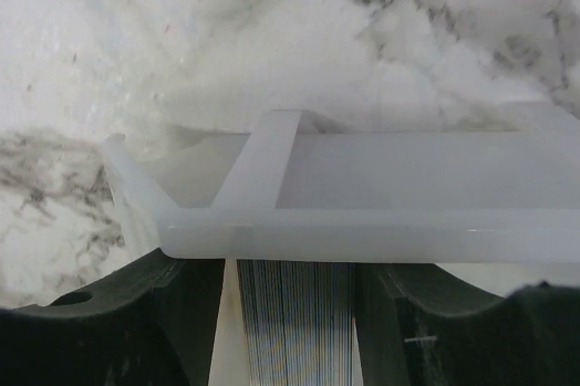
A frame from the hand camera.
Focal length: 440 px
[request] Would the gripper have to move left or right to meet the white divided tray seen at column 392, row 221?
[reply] Right
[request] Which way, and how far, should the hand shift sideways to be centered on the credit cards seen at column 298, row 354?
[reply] Right by 0.3 cm
